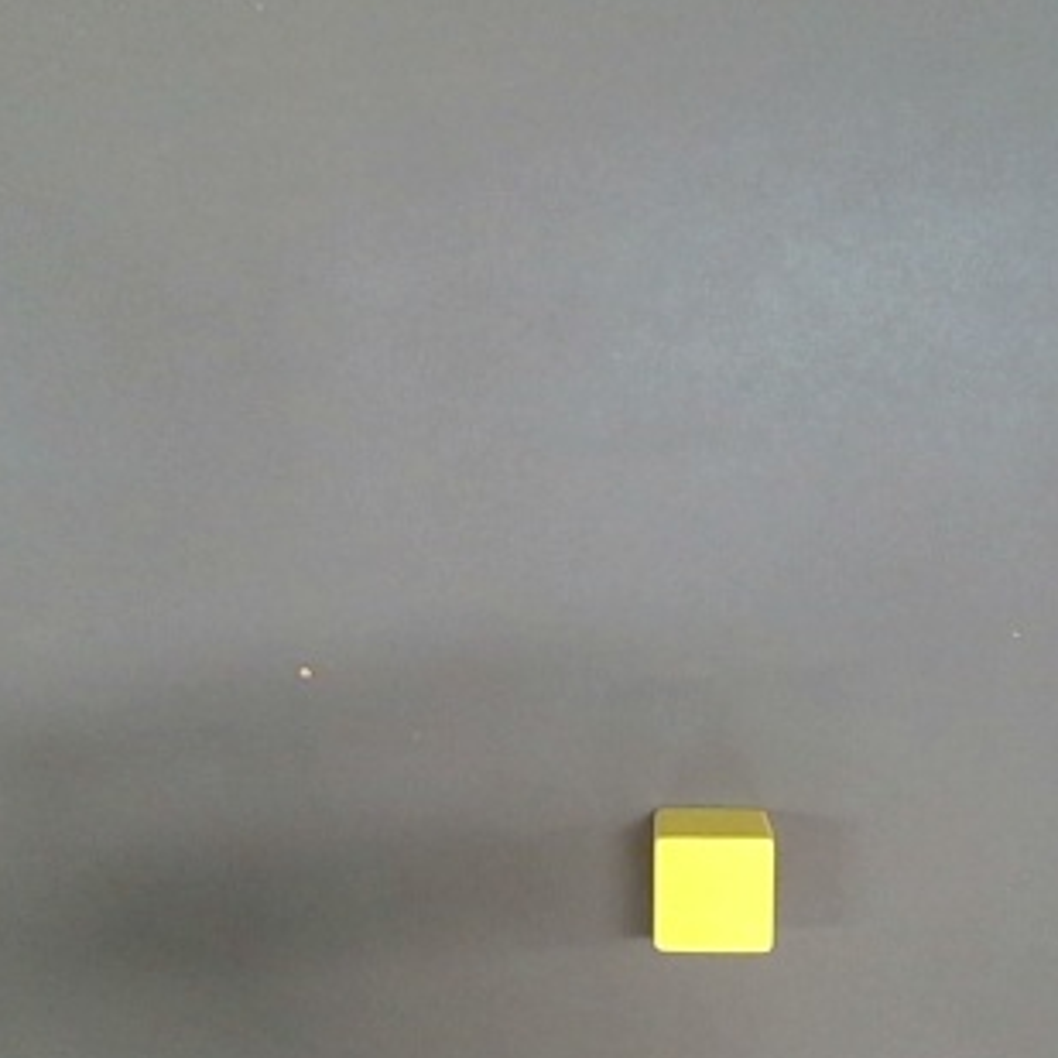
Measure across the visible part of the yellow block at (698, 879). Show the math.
Actual size: about 4.8 cm
Opposite edges: (655, 879), (775, 879)
Size in the image = 775 - 655 = 120 px
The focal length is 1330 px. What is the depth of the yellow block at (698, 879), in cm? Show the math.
Distance = focal length * actual size / size in the image = 1330 * 4.8 / 120 = 53.2 cm
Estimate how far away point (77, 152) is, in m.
0.550
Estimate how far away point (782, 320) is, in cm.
55.4
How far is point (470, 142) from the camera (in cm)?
54.7
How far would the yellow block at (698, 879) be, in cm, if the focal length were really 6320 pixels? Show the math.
Distance = focal length * actual size / size in the image = 6320 * 4.8 / 120 = 252.8 cm
